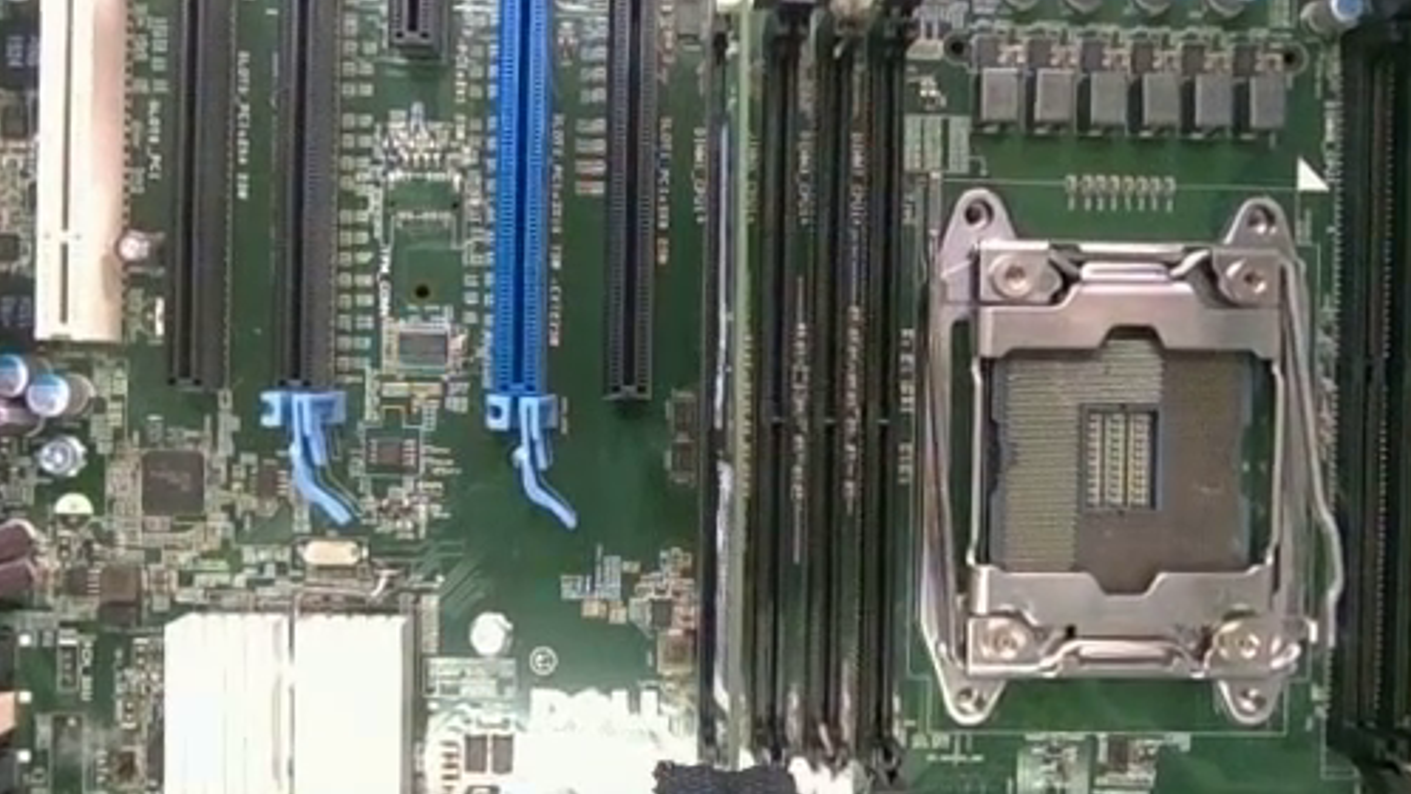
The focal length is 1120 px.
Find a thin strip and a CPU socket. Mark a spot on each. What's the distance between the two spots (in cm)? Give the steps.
Thin strip: pixel (721, 347), depth ≈ 21.4 cm
CPU socket: pixel (1126, 443), depth ≈ 21.5 cm
Offset across the image ≈ 8.1 cm
Depth offset = 21.5 - 21.4 = 0.1 cm
Distance = √(offset across the image² + depth offset²) = √(8.1² + 0.1²) = 8.1 cm
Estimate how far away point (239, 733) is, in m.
0.205
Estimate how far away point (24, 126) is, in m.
0.212
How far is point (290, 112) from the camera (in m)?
0.208
